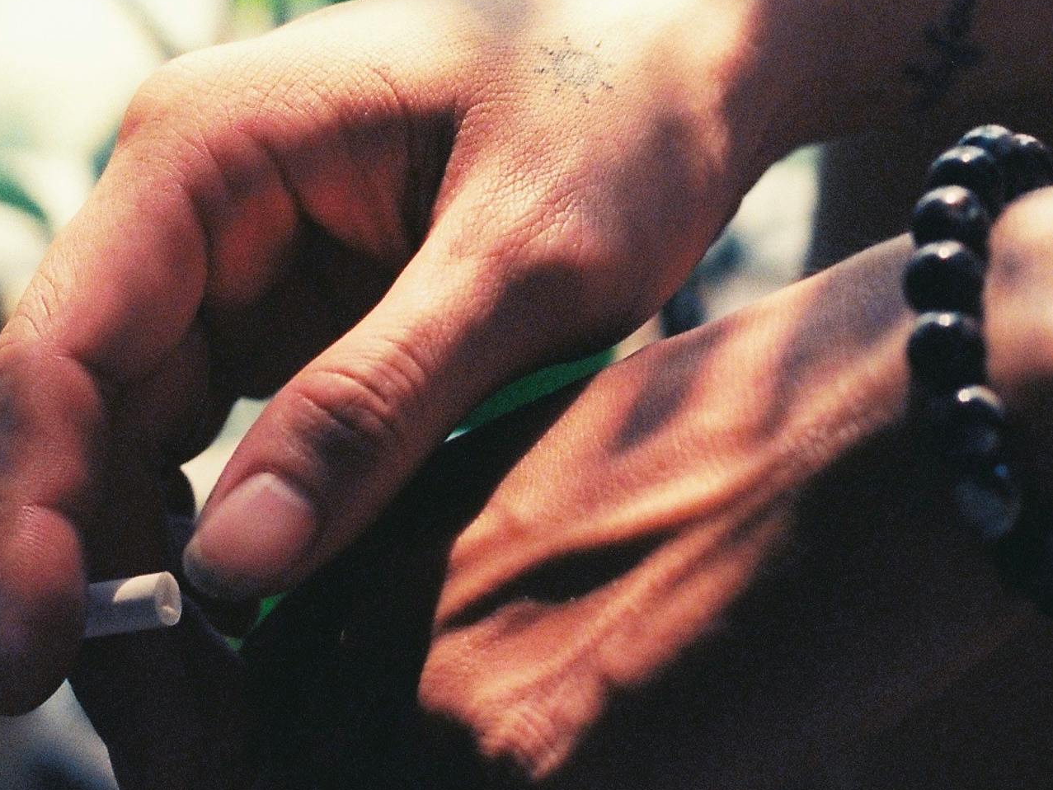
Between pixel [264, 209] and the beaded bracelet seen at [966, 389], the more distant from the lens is pixel [264, 209].
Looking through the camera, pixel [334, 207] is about 434 mm away.
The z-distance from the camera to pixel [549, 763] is 399 mm.
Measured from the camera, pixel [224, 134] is 425 mm away.
